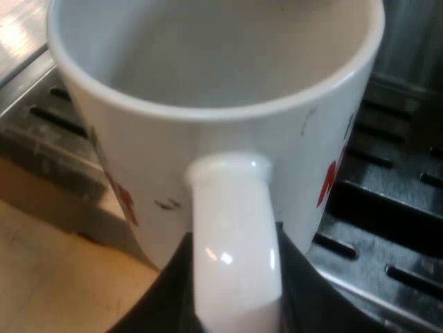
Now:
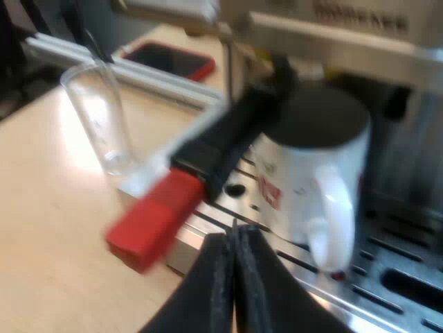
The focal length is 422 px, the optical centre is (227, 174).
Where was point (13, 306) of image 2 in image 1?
out of view
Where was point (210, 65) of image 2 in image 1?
out of view
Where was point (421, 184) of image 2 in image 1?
[402, 36]
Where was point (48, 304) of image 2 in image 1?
out of view
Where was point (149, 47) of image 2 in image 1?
out of view
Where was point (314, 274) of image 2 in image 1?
hidden
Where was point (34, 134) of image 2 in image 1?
out of view
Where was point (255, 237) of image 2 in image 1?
on the gripper
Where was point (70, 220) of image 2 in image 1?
out of view
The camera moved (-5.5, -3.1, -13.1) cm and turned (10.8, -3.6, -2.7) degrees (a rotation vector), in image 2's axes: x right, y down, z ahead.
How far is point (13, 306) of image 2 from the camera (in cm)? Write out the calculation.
In image 1: out of view, so can't triangulate
Estimated depth ~ 37.2 cm
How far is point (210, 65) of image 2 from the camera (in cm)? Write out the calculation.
In image 1: out of view, so can't triangulate
Estimated depth ~ 64.1 cm
